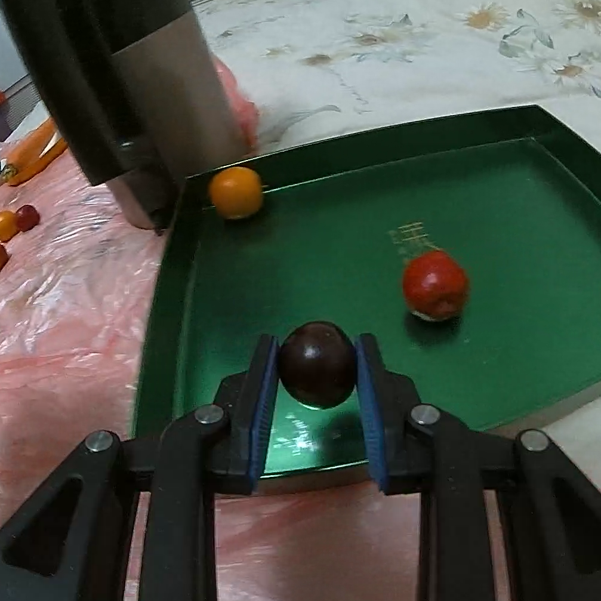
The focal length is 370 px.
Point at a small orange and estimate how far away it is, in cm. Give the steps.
Position in the image: (237, 192)
Edge pixels: (210, 200), (262, 186)
Span in the image = √((262 − 210)² + (200 − 186)²) = 54 px
Physical span ≈ 3.8 cm
Depth = focal length × physical span / span in the image = 370 × 3.8 / 54 = 26.0 cm
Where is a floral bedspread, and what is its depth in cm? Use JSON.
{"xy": [535, 28], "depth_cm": 39.2}
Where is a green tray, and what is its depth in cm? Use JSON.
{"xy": [595, 219], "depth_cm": 19.6}
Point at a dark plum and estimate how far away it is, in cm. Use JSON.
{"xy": [317, 363], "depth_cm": 11.0}
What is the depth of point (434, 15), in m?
0.505
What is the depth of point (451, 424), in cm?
7.4
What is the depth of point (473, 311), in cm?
17.5
